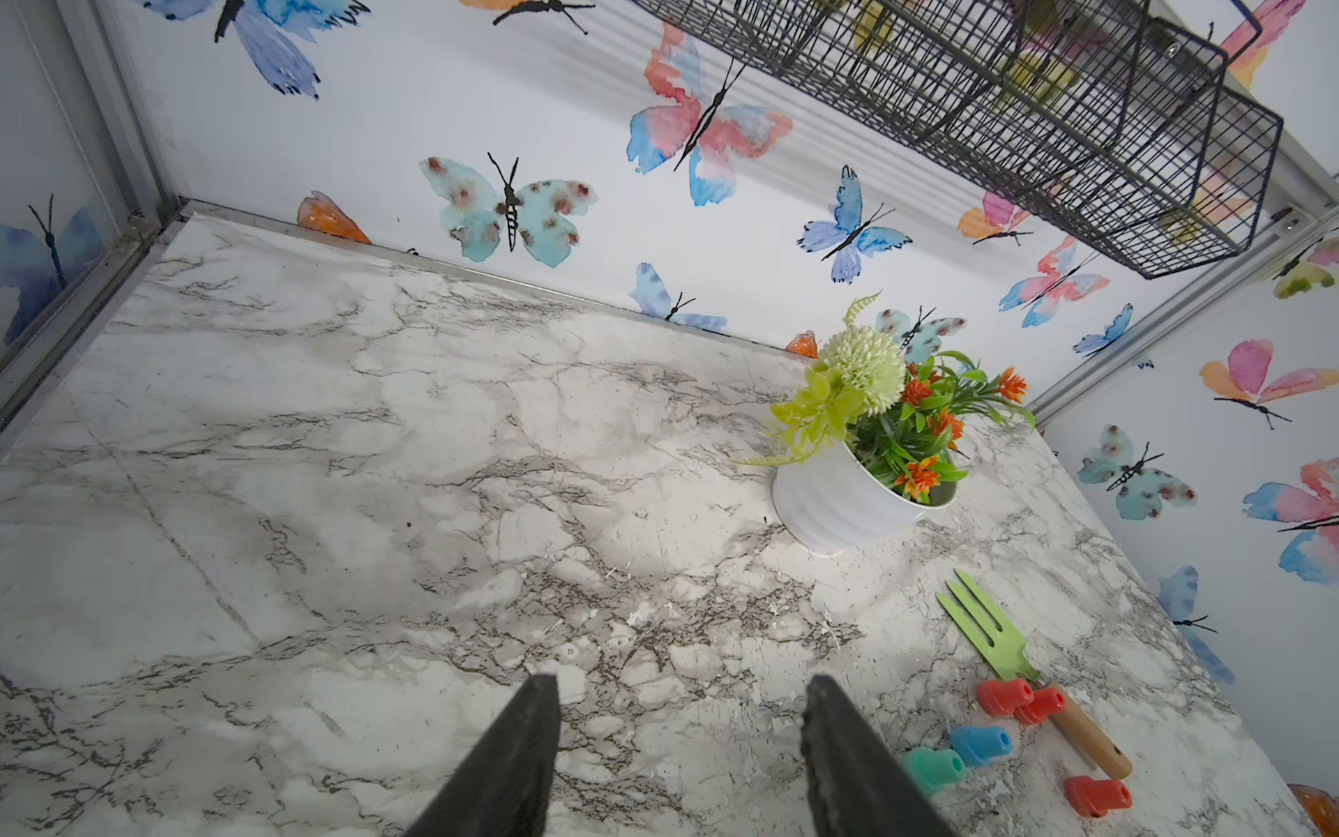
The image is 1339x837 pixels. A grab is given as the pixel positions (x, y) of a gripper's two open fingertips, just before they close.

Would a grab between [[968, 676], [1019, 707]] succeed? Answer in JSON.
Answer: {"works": true}

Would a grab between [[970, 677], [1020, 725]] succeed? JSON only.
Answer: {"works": true}

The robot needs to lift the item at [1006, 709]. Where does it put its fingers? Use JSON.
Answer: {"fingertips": [[981, 669], [1010, 730]]}

